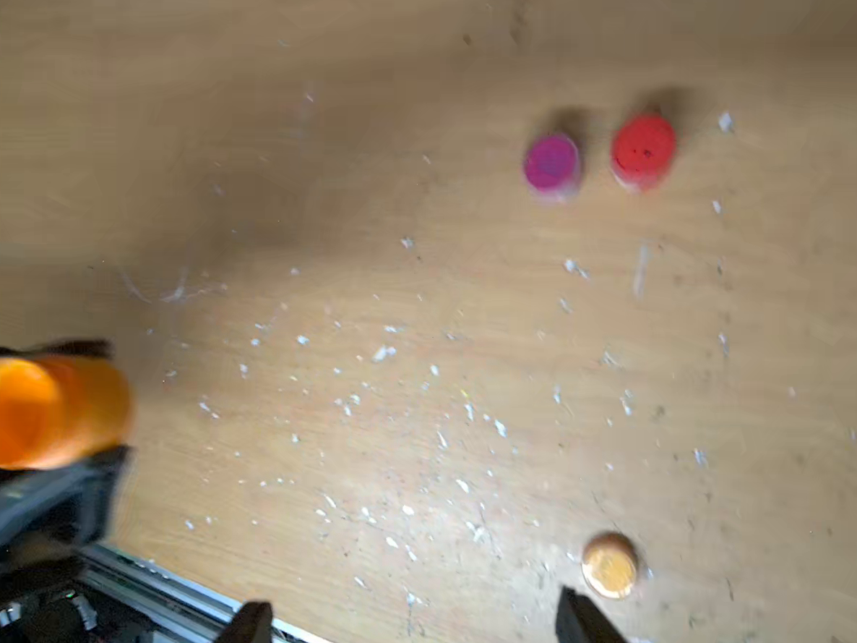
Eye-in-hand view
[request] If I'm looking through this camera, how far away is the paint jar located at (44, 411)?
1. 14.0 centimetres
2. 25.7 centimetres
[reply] 1.
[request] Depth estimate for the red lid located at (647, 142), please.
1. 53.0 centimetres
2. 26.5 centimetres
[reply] 2.
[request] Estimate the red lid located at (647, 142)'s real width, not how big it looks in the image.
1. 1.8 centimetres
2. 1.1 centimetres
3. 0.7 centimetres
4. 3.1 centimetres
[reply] 4.
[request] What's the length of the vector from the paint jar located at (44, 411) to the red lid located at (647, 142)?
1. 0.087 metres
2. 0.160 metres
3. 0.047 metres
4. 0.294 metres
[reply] 4.
